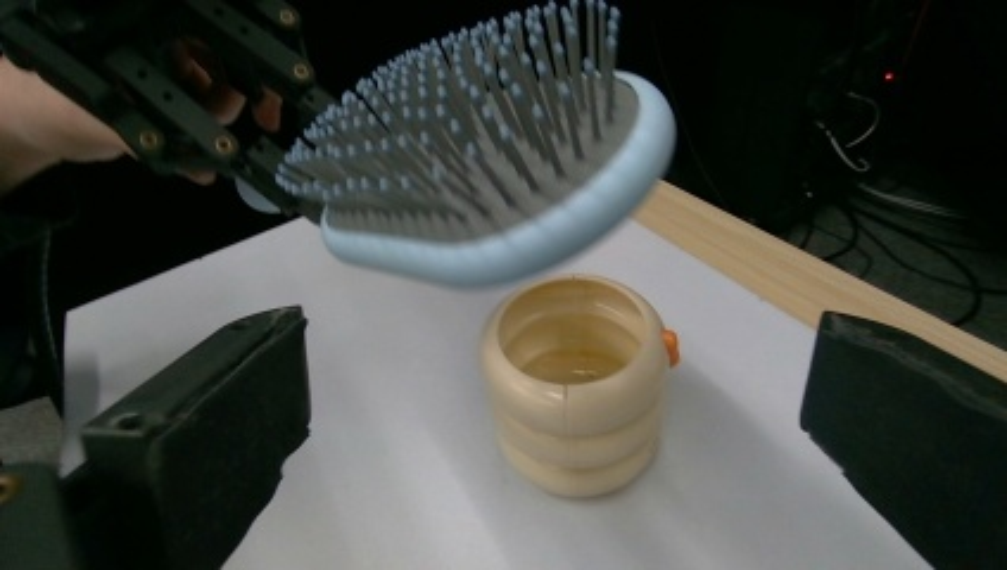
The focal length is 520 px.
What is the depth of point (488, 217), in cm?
11.1
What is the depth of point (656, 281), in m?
0.432
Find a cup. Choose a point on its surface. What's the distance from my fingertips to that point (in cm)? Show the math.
Where the fingertips would meet: at (543, 315), depth: about 11.2 cm
Cup: at (578, 357), depth: about 32.3 cm
Ahead = object depth - fingertip depth = 32.3 - 11.2 = 21.1 cm
Right of the fingertips: about 3.8 cm
Down from the fingertips: about 3.9 cm
Straight-line distance = sqrt(ahead^2 + right^2 + down^2) = sqrt(21.1^2 + 3.8^2 + 3.9^2) = 21.8 cm
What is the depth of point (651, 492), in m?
0.302
